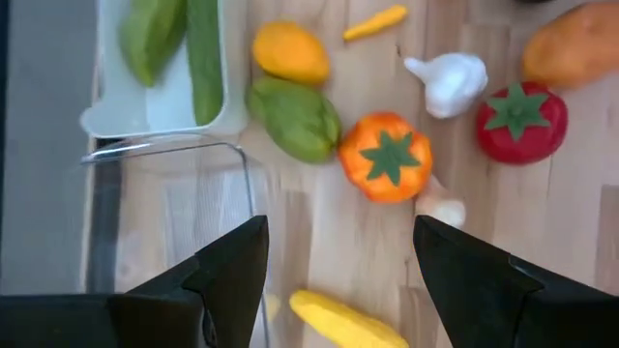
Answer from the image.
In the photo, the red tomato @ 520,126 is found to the right of the gripper.
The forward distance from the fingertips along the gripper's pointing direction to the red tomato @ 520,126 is 14.3 cm.
